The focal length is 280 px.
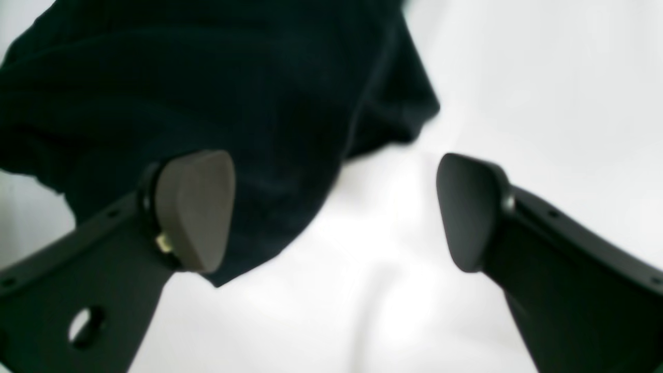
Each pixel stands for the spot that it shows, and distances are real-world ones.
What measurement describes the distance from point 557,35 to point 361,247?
0.15m

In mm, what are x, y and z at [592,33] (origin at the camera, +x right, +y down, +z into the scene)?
(119, -70, 127)

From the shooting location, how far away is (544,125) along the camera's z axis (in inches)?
5.39

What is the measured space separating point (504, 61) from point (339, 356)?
0.20 metres

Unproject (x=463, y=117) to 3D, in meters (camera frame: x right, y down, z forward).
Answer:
(0.071, -0.037, 0.152)

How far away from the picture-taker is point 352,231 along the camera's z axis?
18.3 cm

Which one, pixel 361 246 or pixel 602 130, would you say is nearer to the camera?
pixel 602 130

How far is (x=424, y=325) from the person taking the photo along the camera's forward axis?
16.7 cm

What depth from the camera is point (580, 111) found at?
0.13 m

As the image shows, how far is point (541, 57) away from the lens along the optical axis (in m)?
0.14

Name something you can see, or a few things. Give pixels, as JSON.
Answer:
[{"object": "fabric", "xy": [208, 77]}]

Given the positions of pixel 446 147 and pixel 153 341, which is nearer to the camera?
pixel 446 147

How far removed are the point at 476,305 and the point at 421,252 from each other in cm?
3.9

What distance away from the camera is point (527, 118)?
5.50 inches

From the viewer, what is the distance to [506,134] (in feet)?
0.47

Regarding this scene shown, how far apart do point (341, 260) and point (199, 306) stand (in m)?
0.15

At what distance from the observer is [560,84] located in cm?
13.3

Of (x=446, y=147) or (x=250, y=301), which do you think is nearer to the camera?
(x=446, y=147)
